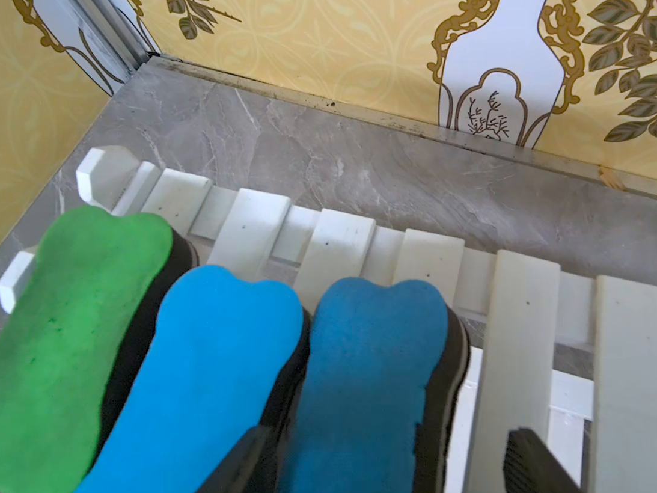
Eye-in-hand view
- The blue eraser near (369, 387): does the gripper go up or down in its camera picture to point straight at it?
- Up
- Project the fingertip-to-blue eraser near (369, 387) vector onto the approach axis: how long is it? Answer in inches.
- 0.3 in
